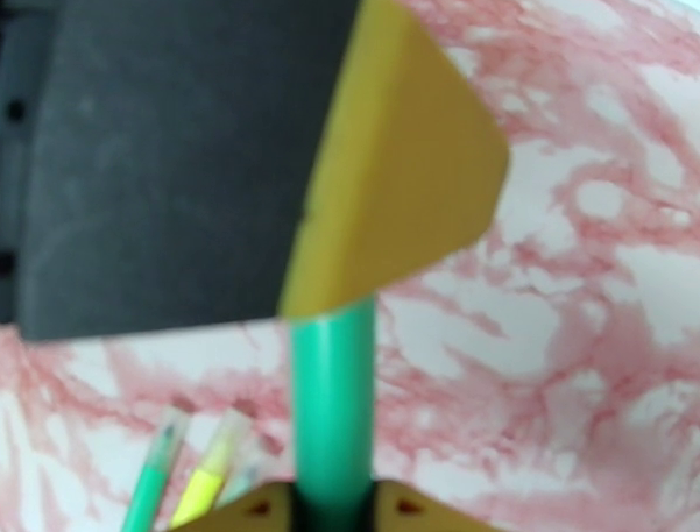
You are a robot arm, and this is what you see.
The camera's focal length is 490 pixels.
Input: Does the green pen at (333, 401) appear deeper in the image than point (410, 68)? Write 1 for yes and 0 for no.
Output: 1
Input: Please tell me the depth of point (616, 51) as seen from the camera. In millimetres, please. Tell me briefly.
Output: Approximately 279 millimeters.
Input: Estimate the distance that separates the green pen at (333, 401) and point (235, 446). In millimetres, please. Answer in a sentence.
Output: My estimate is 176 millimeters.
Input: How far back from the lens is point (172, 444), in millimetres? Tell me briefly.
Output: Approximately 234 millimeters.
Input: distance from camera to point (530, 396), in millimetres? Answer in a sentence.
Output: It's roughly 217 millimeters from the lens.
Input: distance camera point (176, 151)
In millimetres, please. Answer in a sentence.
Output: That's 39 millimeters.
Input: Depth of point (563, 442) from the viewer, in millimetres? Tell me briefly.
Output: 206 millimeters from the camera.
